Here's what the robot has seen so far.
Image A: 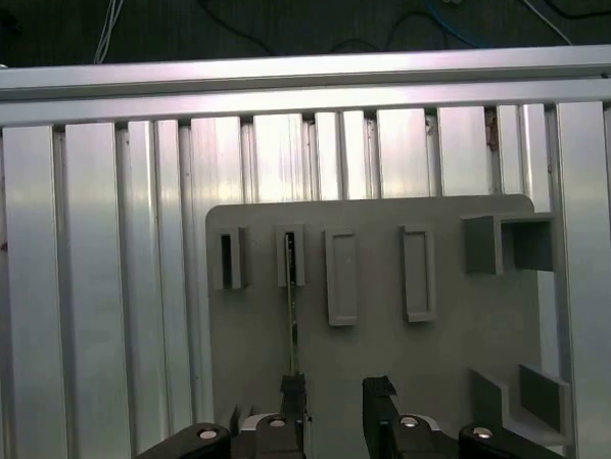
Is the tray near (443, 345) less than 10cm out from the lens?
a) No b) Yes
a
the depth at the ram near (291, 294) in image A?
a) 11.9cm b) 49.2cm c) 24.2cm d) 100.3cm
c
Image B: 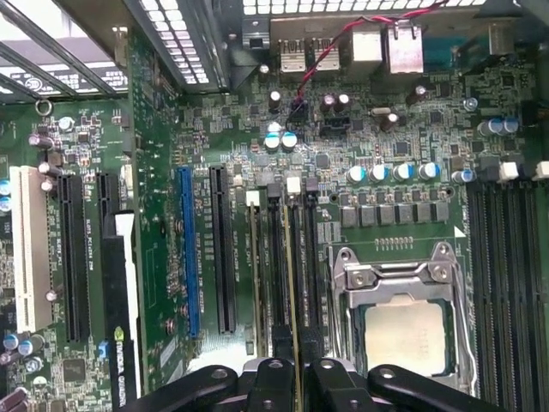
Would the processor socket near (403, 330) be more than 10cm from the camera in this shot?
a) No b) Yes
b
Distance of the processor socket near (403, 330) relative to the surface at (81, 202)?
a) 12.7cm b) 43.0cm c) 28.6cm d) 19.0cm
d
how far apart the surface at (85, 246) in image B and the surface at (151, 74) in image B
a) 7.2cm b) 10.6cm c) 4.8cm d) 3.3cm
b
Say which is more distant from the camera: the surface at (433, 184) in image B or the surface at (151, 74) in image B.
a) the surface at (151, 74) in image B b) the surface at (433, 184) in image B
b
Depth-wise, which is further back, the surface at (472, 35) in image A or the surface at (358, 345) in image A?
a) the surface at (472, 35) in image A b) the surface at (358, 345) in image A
a
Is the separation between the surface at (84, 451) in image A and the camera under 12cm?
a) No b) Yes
a
